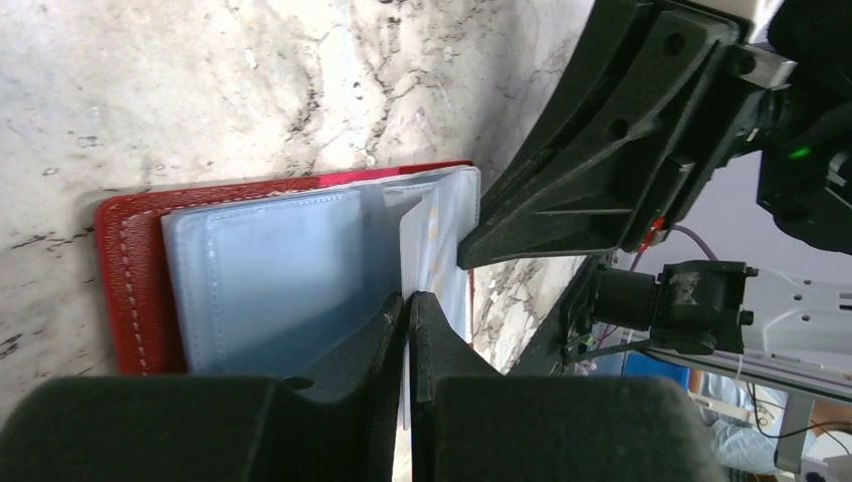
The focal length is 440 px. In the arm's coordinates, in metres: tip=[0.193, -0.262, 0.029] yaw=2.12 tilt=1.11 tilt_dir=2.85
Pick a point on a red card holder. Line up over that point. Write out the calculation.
Red card holder: pixel (129, 231)
Where the gripper would land: (359, 288)
Error right in the image ≈ -0.074 m
Error up in the image ≈ 0.035 m
Image right, in the arm's axes = (cos(yaw), sin(yaw)) = (cos(2.12), sin(2.12)) = (-0.522, 0.853)
Image up, in the arm's axes = (-sin(yaw), cos(yaw)) = (-0.853, -0.522)
Move = error right * image right + error up * image up = -0.074 * (-0.522, 0.853) + 0.035 * (-0.853, -0.522) = (0.009, -0.081) m
Target = tip + move = (0.193, -0.262) + (0.009, -0.081) = (0.202, -0.343) m
Length of the move = sqrt(0.009^2 + (-0.081)^2) = 0.081 m
Already lined up (within 0.02 m)? 0.081 >= 0.02, so no
